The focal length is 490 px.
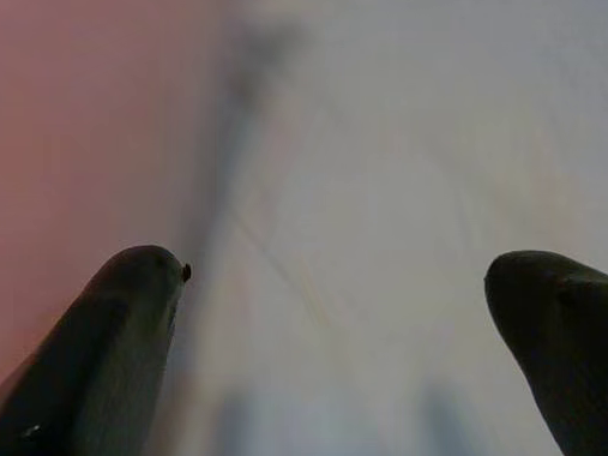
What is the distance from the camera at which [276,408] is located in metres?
0.181

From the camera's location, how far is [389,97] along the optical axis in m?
0.272

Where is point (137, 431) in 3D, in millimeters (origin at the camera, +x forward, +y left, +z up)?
(77, 26, -32)

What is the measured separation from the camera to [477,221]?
0.221 meters

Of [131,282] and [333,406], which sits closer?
[131,282]

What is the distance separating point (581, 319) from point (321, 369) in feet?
0.414

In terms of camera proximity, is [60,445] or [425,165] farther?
[425,165]

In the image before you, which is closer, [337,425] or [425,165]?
[337,425]

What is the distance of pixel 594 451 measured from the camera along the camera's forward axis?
0.073 meters

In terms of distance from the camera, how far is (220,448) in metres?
0.175

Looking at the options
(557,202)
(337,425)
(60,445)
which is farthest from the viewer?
(557,202)

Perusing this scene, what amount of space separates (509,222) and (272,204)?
0.354 ft

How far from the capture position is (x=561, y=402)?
8.0cm

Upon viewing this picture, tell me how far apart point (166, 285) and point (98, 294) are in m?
0.017

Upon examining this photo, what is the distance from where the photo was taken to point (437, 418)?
174mm

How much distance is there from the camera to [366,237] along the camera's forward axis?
22.0 cm

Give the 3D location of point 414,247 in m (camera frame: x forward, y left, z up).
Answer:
(0.215, -0.048, -0.009)

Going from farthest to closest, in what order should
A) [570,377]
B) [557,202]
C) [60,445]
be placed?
[557,202] → [570,377] → [60,445]

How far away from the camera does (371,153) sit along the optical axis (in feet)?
0.817

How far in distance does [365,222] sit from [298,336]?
62 mm

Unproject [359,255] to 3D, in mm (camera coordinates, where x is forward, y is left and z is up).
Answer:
(215, -24, -12)

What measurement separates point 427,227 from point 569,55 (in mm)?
150

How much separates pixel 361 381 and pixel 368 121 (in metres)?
0.138
